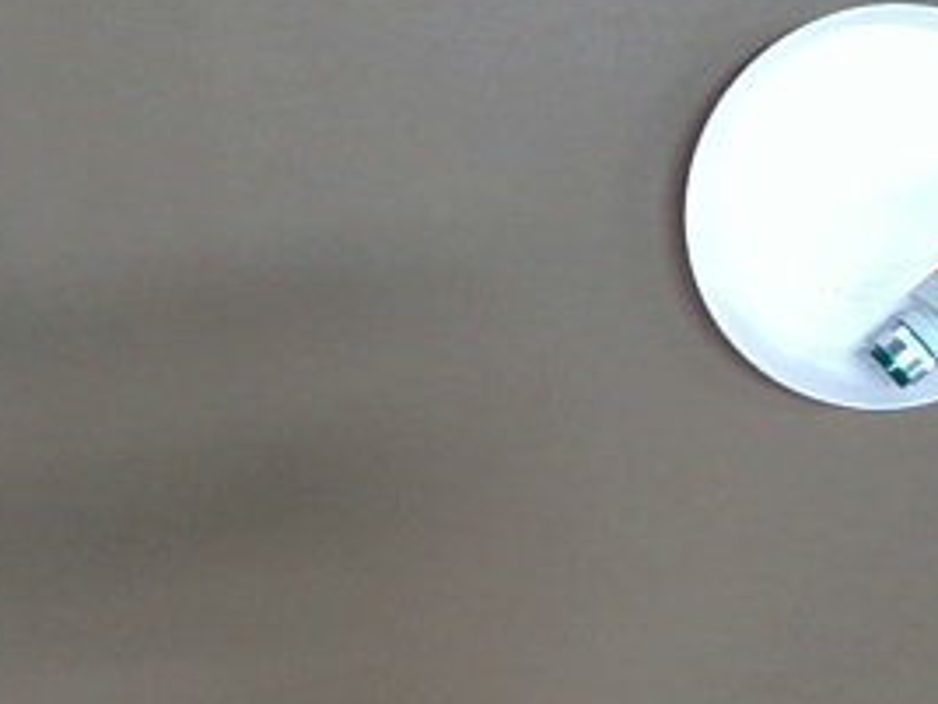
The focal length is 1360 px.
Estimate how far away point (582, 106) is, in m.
0.624
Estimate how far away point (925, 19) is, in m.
0.605
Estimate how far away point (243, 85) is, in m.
0.624
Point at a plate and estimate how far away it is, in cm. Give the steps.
Location: (894, 138)
Opposite edges: (889, 5), (889, 408)
Apparent size = 408 - 5 = 403 px
True size ≈ 18.4 cm
Depth = focal length * true size / apparent size = 1360 * 18.4 / 403 = 62.1 cm
